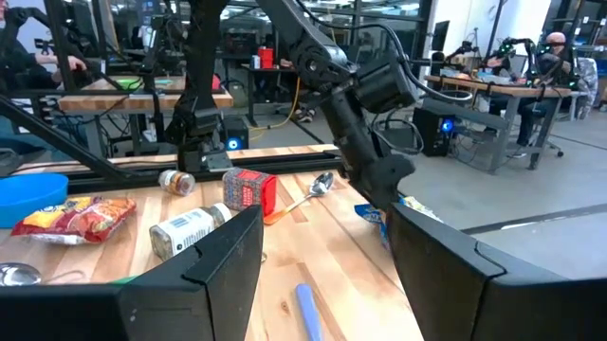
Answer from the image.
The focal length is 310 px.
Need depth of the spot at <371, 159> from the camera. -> The spot at <371, 159> sits about 43.3 centimeters away.
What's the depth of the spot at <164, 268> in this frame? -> 6.3 centimeters from the camera.
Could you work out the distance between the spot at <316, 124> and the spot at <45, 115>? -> About 335.4 centimeters.
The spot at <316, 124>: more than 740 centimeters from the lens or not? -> no
